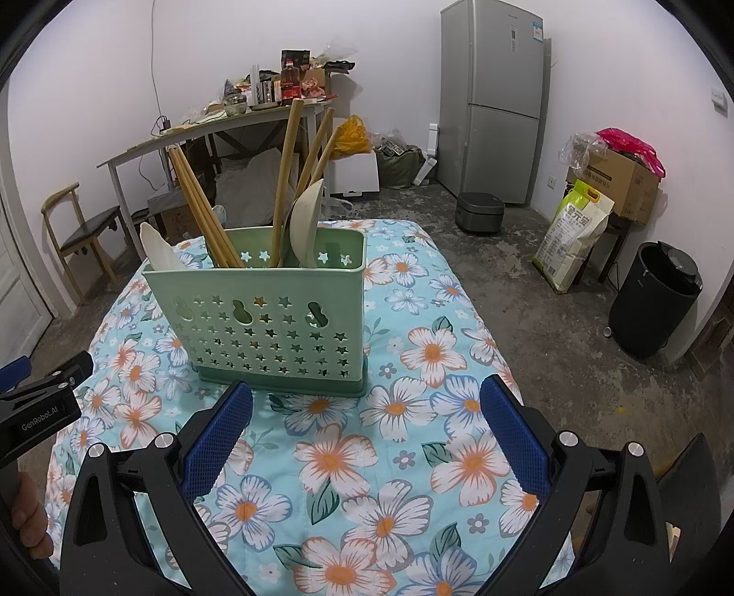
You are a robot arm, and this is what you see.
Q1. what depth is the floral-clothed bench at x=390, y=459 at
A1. 0.7 feet

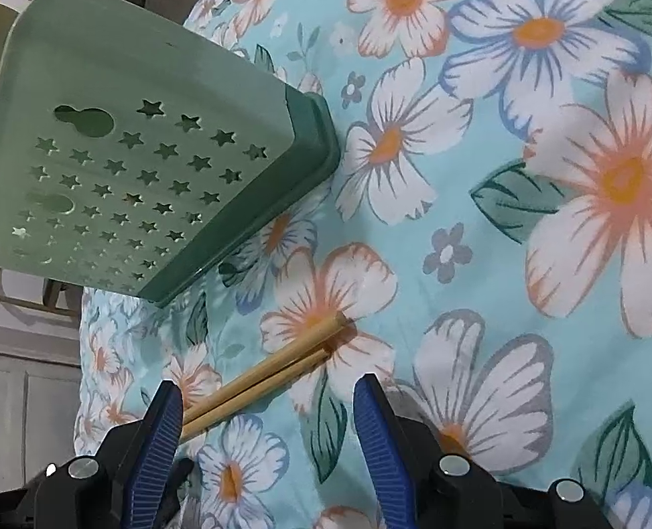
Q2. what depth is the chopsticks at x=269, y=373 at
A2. 0.5 feet

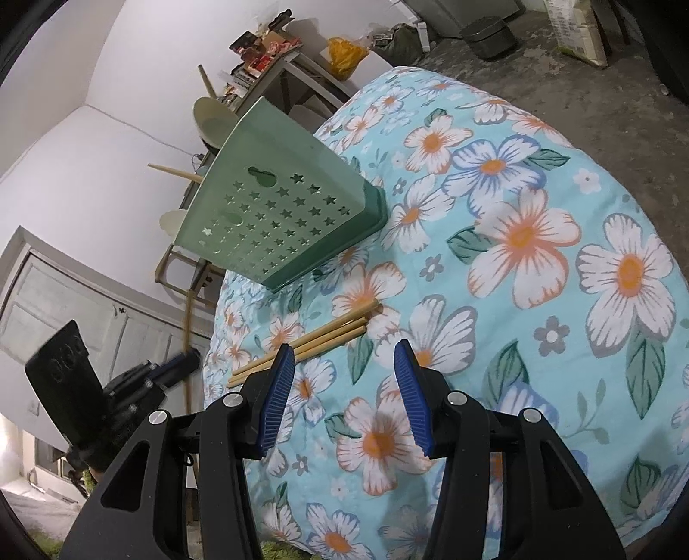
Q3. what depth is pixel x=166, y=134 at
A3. 6.6 feet

